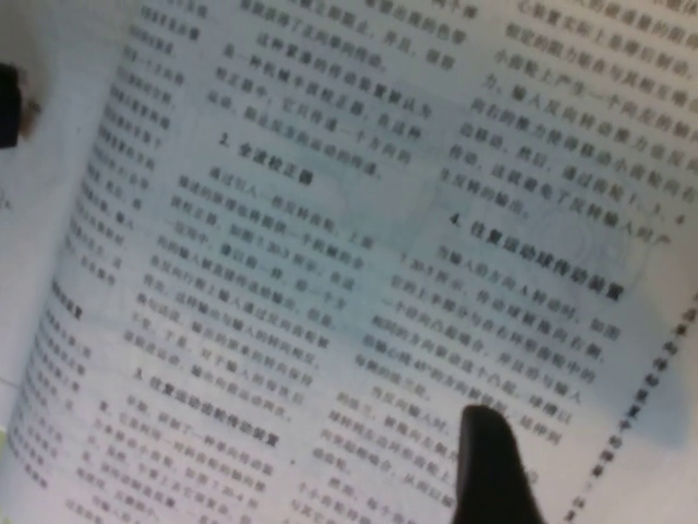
the point at <637, 444> z-depth = 142mm.
the point at <378, 378> depth (from camera) = 153mm.
the point at <132, 137> depth value = 164mm.
the point at <377, 157> distance from lens = 147mm.
the point at <370, 469> z distance from camera = 157mm.
depth at the point at <459, 277> = 146mm.
the point at <376, 266> observed depth = 150mm.
Euclidean distance the point at <376, 266> to the point at <378, 378> = 26mm.
